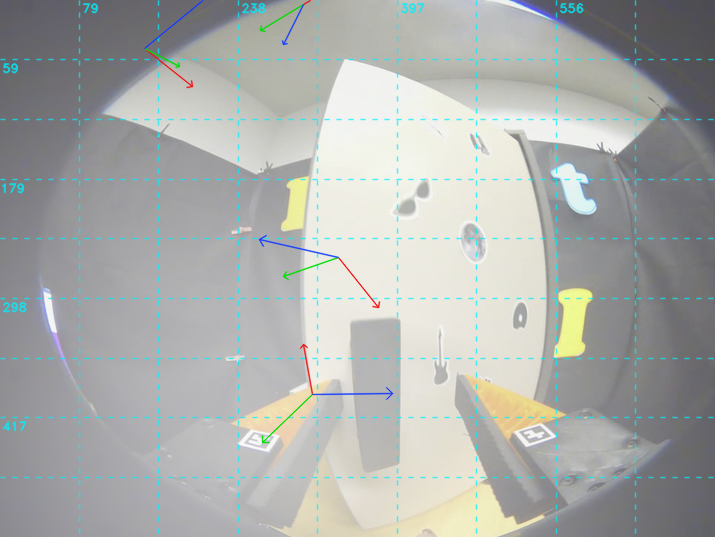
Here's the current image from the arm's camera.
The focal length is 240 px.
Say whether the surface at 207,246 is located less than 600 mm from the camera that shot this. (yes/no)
No.
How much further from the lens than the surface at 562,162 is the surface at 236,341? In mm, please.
Approx. 442 mm.
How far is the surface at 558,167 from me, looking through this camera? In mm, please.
Approx. 655 mm.
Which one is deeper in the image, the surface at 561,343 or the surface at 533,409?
The surface at 561,343.
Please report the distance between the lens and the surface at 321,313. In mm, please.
Approx. 146 mm.
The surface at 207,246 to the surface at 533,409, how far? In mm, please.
Approx. 1272 mm.
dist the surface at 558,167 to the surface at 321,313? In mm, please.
Approx. 1088 mm.
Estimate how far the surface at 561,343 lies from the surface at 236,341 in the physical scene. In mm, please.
Approx. 1443 mm.
